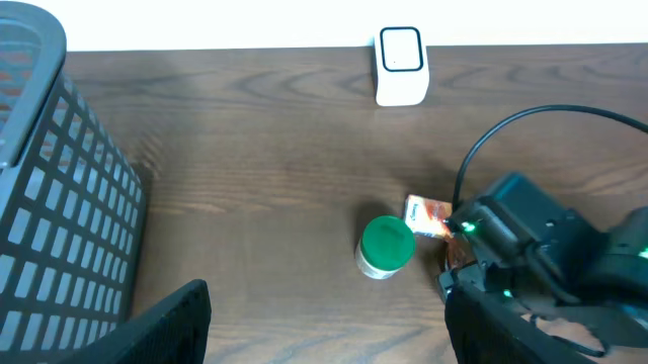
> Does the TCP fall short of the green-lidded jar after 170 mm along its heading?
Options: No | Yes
Yes
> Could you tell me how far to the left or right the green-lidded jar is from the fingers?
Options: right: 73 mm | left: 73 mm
right: 73 mm
